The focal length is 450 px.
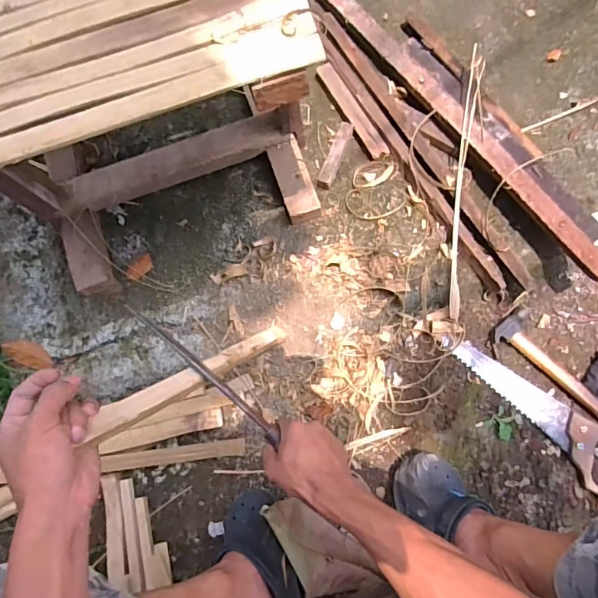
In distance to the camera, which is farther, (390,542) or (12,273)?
(12,273)

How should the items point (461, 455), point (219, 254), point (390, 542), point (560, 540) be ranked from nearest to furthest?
point (390, 542) < point (560, 540) < point (461, 455) < point (219, 254)

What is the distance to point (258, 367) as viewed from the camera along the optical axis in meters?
0.796

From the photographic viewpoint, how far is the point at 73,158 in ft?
2.873

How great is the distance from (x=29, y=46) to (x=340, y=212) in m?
0.498

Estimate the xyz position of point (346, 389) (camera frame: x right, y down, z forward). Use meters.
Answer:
(0.082, 0.159, 0.784)

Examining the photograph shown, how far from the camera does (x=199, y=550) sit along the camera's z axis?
0.767 metres

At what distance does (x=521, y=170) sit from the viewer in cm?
73.1

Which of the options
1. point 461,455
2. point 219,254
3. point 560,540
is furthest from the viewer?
point 219,254

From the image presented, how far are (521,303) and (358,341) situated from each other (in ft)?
0.930

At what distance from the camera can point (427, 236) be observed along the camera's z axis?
31.15 inches

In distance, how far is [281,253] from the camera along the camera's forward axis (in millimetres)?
816

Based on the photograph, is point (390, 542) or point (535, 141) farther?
point (535, 141)

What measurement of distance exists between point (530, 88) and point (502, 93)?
1.96 inches

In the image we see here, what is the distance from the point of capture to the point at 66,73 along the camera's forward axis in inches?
19.66

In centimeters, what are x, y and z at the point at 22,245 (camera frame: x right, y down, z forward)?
(-52.6, -10.1, 87.2)

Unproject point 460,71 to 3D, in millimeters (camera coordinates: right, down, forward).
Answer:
(286, -401, 817)

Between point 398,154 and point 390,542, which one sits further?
point 398,154

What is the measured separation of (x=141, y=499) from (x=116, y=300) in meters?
0.357

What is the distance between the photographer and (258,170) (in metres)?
0.852

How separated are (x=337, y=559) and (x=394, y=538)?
36.4 cm

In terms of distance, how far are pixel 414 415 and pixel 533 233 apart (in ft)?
1.226

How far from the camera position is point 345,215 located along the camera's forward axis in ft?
2.689
